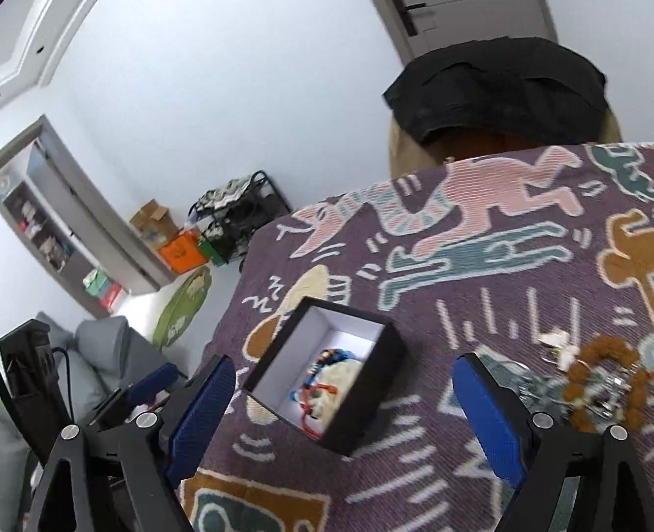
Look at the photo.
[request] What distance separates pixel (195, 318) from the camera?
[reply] roughly 1.926 m
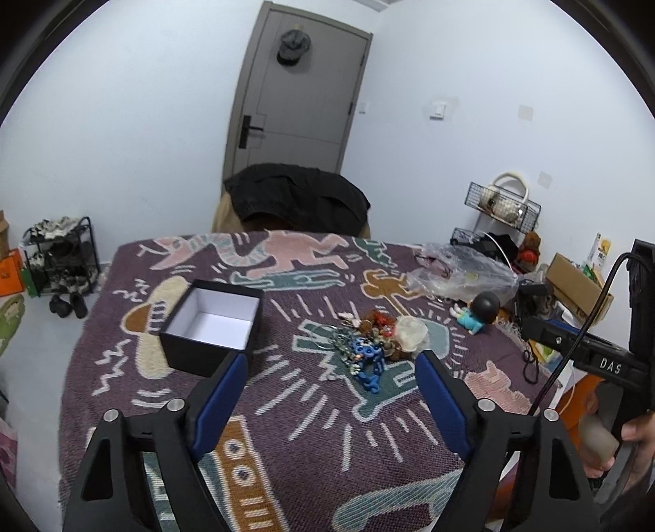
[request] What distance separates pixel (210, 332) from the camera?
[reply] roughly 0.314 m
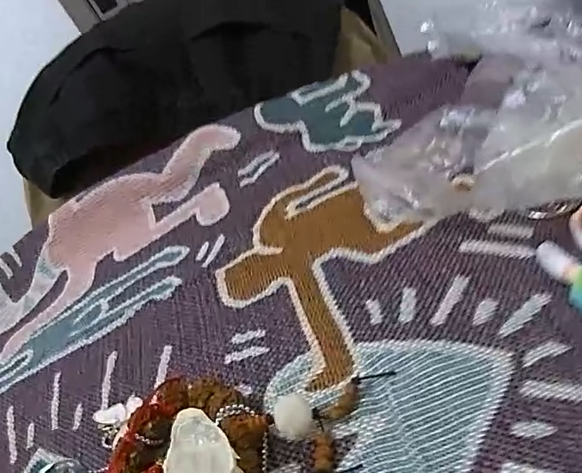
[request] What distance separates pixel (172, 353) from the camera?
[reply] roughly 0.298 m
